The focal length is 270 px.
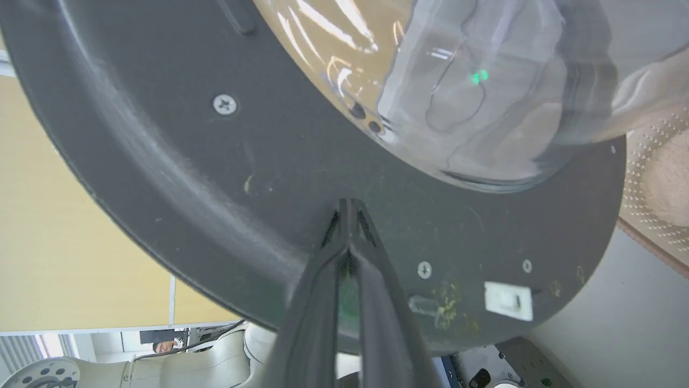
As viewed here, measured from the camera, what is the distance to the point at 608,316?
429 millimetres

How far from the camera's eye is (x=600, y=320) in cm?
44.0

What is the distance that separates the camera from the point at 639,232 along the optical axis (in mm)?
328
